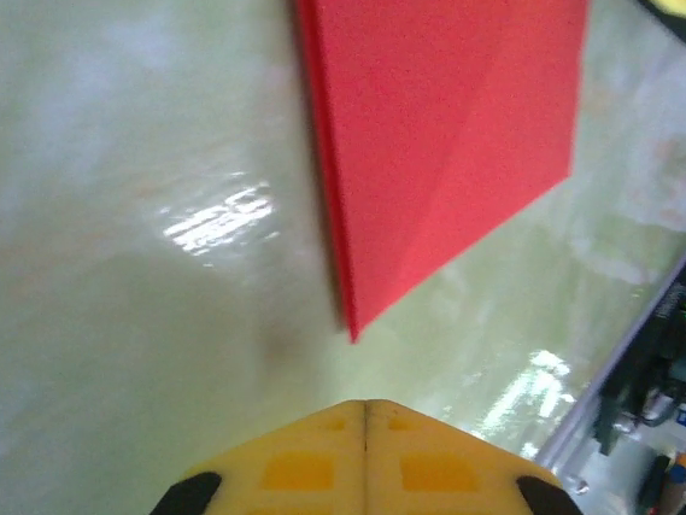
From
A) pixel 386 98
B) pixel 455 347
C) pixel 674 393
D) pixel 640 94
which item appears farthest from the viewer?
pixel 674 393

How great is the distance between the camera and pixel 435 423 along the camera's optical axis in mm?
80

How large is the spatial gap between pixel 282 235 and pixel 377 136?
2.5 centimetres

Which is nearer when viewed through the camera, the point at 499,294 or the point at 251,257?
the point at 251,257

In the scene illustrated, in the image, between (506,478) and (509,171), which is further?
(509,171)

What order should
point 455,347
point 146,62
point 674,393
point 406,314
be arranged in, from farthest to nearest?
1. point 674,393
2. point 455,347
3. point 406,314
4. point 146,62

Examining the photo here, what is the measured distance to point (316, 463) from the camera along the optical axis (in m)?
0.072

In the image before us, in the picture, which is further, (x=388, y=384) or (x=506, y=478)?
(x=388, y=384)

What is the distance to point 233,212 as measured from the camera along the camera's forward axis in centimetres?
6.9

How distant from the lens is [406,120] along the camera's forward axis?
0.088 m

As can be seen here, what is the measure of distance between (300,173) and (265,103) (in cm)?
1.3

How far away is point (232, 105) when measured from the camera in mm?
64

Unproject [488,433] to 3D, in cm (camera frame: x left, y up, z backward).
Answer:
(-5.3, -6.3, -17.0)

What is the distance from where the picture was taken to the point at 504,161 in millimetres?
118

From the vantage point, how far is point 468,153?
105 mm

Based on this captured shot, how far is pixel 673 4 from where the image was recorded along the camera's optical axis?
0.335 feet

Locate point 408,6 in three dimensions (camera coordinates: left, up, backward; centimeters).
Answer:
(-1.1, 4.3, -7.9)

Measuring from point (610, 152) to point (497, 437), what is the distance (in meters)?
0.114

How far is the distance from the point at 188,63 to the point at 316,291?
4.3 cm

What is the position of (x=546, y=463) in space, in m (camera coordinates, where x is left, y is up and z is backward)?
(-0.107, -0.108, -0.246)

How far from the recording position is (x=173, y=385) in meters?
0.072

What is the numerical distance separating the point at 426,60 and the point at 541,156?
0.201 feet

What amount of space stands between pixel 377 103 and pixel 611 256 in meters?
0.175
